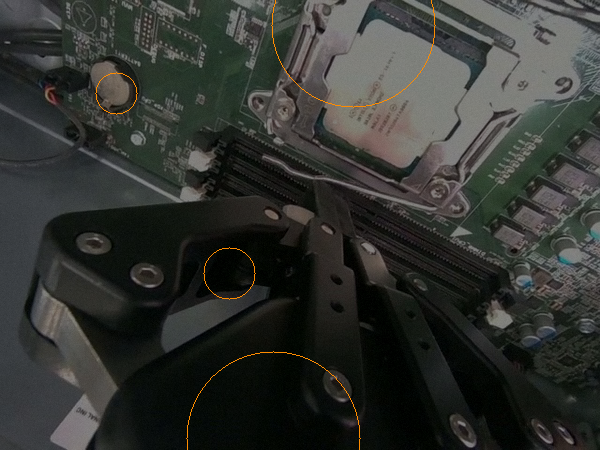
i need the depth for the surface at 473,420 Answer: 71 mm
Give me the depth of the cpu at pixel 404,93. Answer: 131 mm
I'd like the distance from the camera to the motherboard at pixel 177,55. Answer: 157 mm
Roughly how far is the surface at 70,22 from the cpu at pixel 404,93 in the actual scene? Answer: 149 mm
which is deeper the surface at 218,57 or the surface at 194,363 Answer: The surface at 218,57
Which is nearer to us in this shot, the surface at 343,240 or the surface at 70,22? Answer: The surface at 343,240
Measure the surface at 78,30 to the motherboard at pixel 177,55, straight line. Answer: 50 mm
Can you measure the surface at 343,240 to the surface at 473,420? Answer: 70 mm
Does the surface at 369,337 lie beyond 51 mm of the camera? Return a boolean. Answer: True
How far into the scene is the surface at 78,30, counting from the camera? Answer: 164 mm
